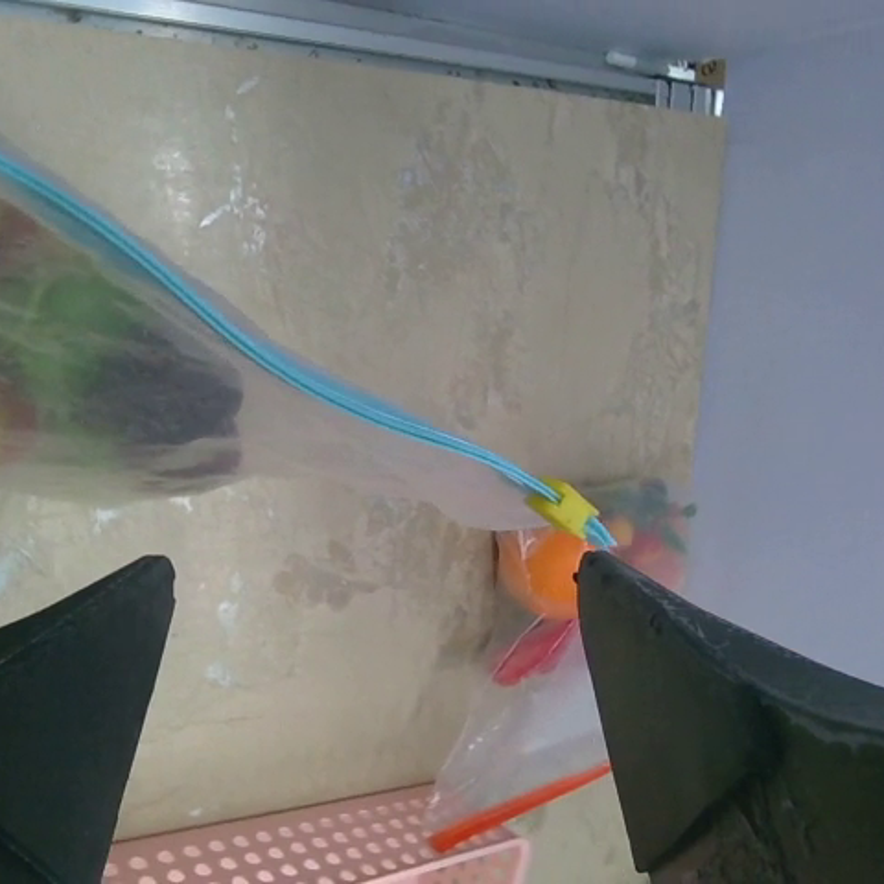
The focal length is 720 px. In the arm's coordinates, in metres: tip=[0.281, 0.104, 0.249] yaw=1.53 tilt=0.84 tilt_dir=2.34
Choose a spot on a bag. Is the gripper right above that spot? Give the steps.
Bag: at (8, 341)
Where the gripper would land: (147, 438)
Error right in the picture ≈ -0.040 m
Error up in the picture ≈ 0.036 m
Picture right, in the arm's axes = (cos(yaw), sin(yaw)) = (cos(1.53), sin(1.53)) = (0.041, 0.999)
Picture up, in the arm's axes = (-sin(yaw), cos(yaw)) = (-0.999, 0.041)
Move = error right × picture right + error up × picture up = -0.040 × (0.041, 0.999) + 0.036 × (-0.999, 0.041) = (-0.038, -0.038) m
New position = tip + move = (0.281, 0.104) + (-0.038, -0.038) = (0.243, 0.066) m
Distance to move = √((-0.038)² + (-0.038)²) = 0.054 m
Lined up (within 0.02 m)? 0.054 ≥ 0.02, so no
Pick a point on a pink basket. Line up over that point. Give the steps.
Pink basket: at (360, 838)
Where the gripper would land: (147, 438)
Error right in the picture ≈ 0.121 m
Error up in the picture ≈ -0.282 m
Picture right, in the arm's axes = (cos(yaw), sin(yaw)) = (cos(1.53), sin(1.53)) = (0.041, 0.999)
Picture up, in the arm's axes = (-sin(yaw), cos(yaw)) = (-0.999, 0.041)
Move = error right × picture right + error up × picture up = 0.121 × (0.041, 0.999) + (-0.282) × (-0.999, 0.041) = (0.287, 0.109) m
New position = tip + move = (0.281, 0.104) + (0.287, 0.109) = (0.568, 0.213) m
Distance to move = √(0.287² + 0.109²) = 0.307 m
Lined up before the move (within 0.02 m)? 0.307 ≥ 0.02, so no
